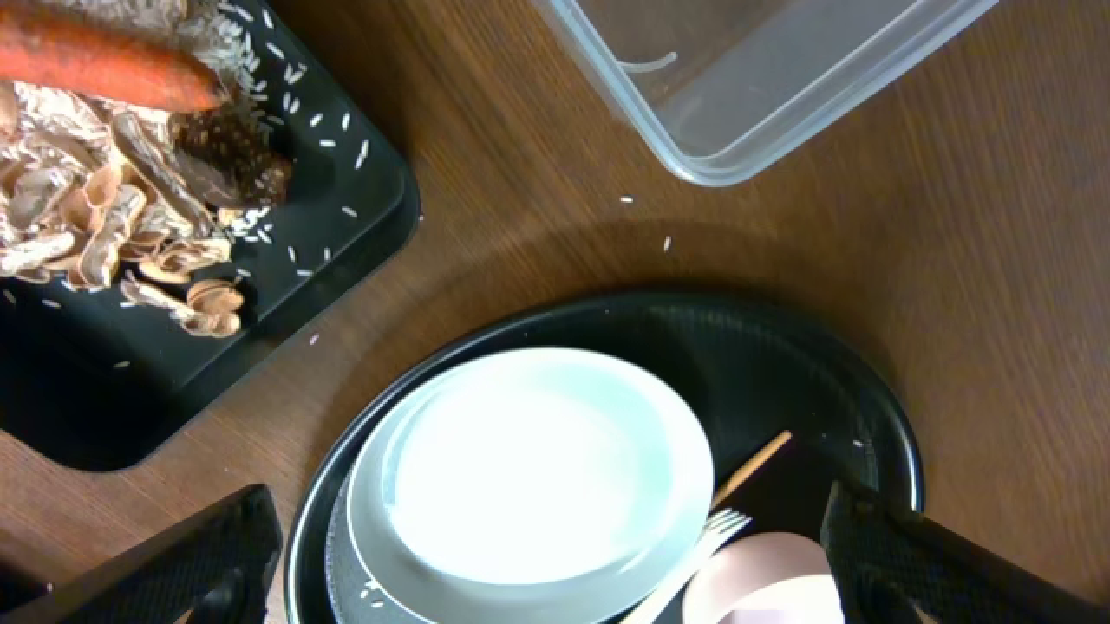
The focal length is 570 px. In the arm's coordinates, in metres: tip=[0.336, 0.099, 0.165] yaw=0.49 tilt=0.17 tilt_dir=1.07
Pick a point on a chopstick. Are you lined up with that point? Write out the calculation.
Chopstick: at (753, 465)
Going straight down, the gripper lands at: (500, 250)
Gap right in the image ≈ 0.141 m
Gap up in the image ≈ -0.127 m
Image right, in the arm's axes = (cos(yaw), sin(yaw)) = (cos(0.49), sin(0.49)) = (0.882, 0.471)
Image up, in the arm's axes = (-sin(yaw), cos(yaw)) = (-0.471, 0.882)
Move = gap right · image right + gap up · image up = 0.141 · (0.882, 0.471) + (-0.127) · (-0.471, 0.882) = (0.184, -0.046) m
Goal = tip + move = (0.336, 0.099) + (0.184, -0.046) = (0.520, 0.053) m
Distance to move = √(0.184² + (-0.046)²) = 0.190 m
Lined up (within 0.02 m)? 0.190 ≥ 0.02, so no
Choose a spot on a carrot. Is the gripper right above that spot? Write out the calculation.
Carrot: at (63, 54)
Going straight down, the gripper lands at: (500, 250)
Gap right in the image ≈ -0.138 m
Gap up in the image ≈ 0.078 m
Image right, in the arm's axes = (cos(yaw), sin(yaw)) = (cos(0.49), sin(0.49)) = (0.882, 0.471)
Image up, in the arm's axes = (-sin(yaw), cos(yaw)) = (-0.471, 0.882)
Move = gap right · image right + gap up · image up = -0.138 · (0.882, 0.471) + 0.078 · (-0.471, 0.882) = (-0.158, 0.004) m
Goal = tip + move = (0.336, 0.099) + (-0.158, 0.004) = (0.178, 0.103) m
Distance to move = √((-0.158)² + 0.004²) = 0.158 m
Lined up (within 0.02 m)? 0.158 ≥ 0.02, so no
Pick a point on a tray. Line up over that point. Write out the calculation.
Tray: at (91, 413)
Going straight down, the gripper lands at: (500, 250)
Gap right in the image ≈ -0.182 m
Gap up in the image ≈ -0.065 m
Image right, in the arm's axes = (cos(yaw), sin(yaw)) = (cos(0.49), sin(0.49)) = (0.882, 0.471)
Image up, in the arm's axes = (-sin(yaw), cos(yaw)) = (-0.471, 0.882)
Move = gap right · image right + gap up · image up = -0.182 · (0.882, 0.471) + (-0.065) · (-0.471, 0.882) = (-0.130, -0.143) m
Goal = tip + move = (0.336, 0.099) + (-0.130, -0.143) = (0.206, -0.044) m
Distance to move = √((-0.130)² + (-0.143)²) = 0.193 m
Lined up to begin with (within 0.02 m)? 0.193 ≥ 0.02, so no
